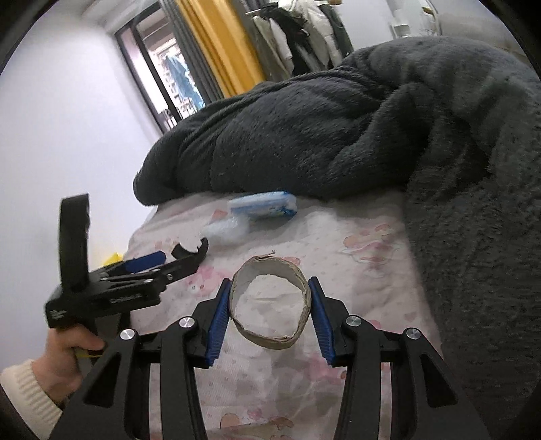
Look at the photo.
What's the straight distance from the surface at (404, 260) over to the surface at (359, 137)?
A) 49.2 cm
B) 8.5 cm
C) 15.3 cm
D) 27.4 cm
C) 15.3 cm
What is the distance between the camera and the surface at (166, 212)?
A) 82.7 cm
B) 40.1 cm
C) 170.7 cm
B) 40.1 cm
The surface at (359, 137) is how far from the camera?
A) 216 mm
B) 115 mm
A) 216 mm
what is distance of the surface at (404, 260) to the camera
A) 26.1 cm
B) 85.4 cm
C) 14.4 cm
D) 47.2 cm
C) 14.4 cm
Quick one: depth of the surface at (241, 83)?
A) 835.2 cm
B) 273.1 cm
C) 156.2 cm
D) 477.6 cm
C) 156.2 cm
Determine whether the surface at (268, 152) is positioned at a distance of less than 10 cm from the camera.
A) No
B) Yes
A) No
